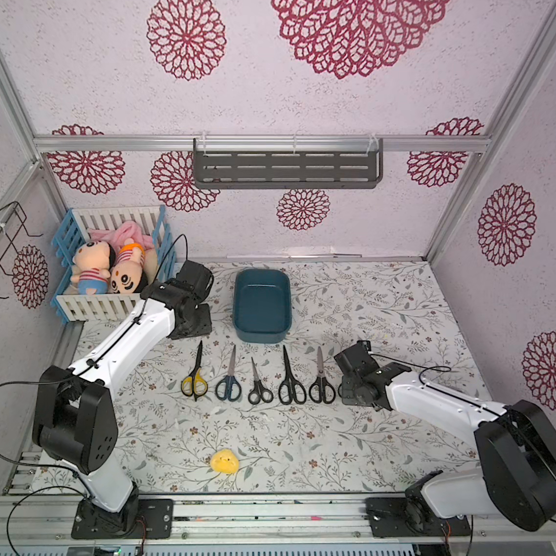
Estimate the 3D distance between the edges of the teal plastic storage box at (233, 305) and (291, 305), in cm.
17.6
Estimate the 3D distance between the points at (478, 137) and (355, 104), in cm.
35.1
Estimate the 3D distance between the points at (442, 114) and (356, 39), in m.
0.311
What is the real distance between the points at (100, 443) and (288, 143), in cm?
81.5
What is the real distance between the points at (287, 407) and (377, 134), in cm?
74.2
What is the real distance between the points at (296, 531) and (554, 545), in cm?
51.6
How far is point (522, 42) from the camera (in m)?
0.809
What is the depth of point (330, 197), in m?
1.132
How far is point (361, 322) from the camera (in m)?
1.083
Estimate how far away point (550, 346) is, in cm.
80.2
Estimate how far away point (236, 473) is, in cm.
81.3
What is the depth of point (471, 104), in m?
0.918
